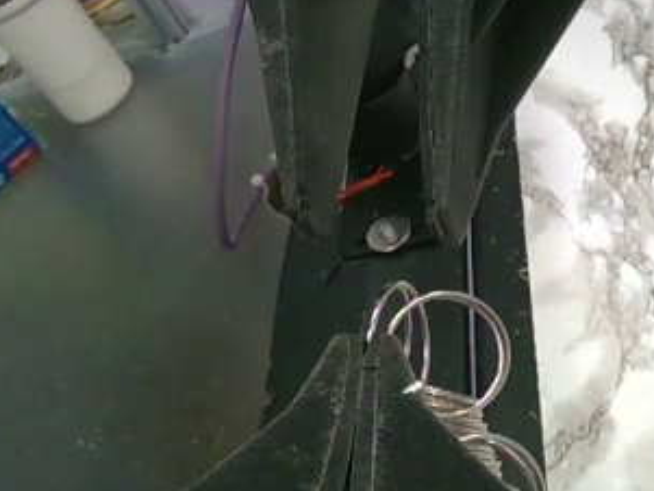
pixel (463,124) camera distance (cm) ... 15.2
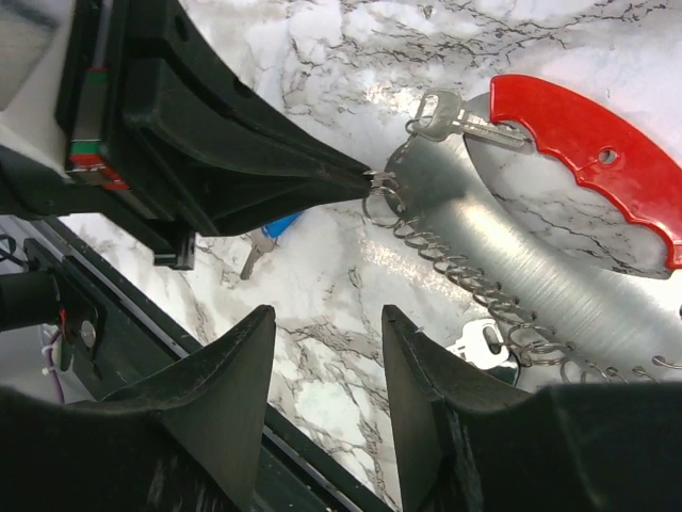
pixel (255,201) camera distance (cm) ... 19.3
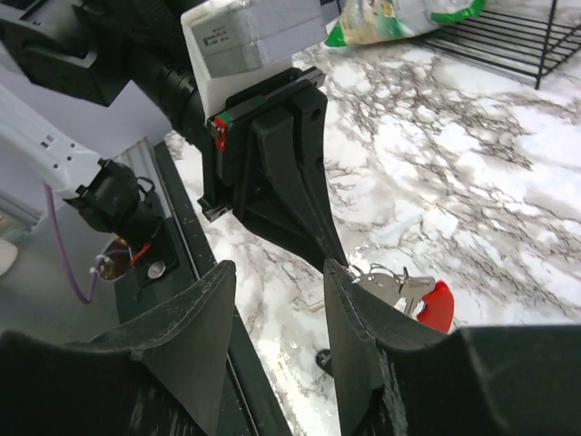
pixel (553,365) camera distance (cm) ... 3.2
